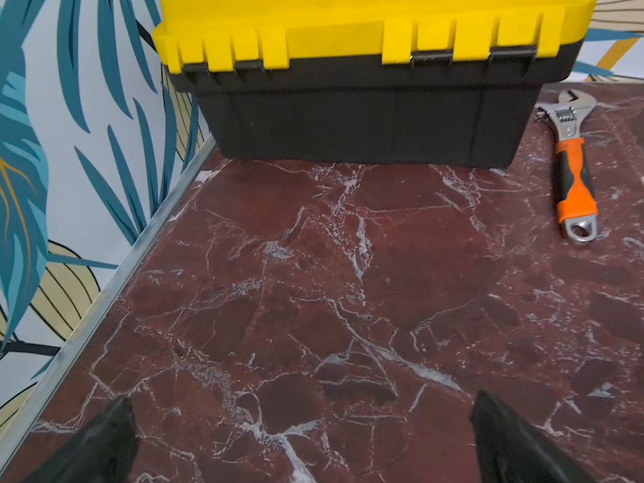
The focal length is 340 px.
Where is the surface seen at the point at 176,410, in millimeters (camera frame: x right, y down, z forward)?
(-113, 121, 270)

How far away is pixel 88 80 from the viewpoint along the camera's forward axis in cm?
33.9

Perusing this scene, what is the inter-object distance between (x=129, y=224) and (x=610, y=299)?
19.35 inches

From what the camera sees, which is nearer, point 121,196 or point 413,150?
point 413,150

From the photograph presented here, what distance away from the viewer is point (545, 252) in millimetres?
304

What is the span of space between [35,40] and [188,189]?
0.19 metres

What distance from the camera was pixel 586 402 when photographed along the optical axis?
24.2cm

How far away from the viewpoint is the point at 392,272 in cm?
31.1

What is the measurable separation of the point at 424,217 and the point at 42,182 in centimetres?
37.1

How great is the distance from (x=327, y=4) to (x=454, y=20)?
9.7cm

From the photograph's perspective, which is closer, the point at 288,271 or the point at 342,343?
the point at 342,343

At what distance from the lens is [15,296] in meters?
0.31

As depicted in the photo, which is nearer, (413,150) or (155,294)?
(155,294)

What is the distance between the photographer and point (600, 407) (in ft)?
0.79

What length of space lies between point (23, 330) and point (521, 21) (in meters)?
0.49

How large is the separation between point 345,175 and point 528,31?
20.1cm

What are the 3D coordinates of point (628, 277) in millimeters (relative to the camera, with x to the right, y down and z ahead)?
(237, 25, 283)

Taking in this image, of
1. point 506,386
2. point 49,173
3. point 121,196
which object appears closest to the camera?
point 506,386

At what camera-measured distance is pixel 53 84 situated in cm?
30.7

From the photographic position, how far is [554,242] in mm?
307

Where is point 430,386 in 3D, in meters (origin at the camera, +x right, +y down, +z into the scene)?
(0.076, 0.095, 0.257)

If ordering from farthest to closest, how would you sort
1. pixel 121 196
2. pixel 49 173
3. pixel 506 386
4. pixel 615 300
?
pixel 121 196
pixel 49 173
pixel 615 300
pixel 506 386

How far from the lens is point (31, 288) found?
325 millimetres
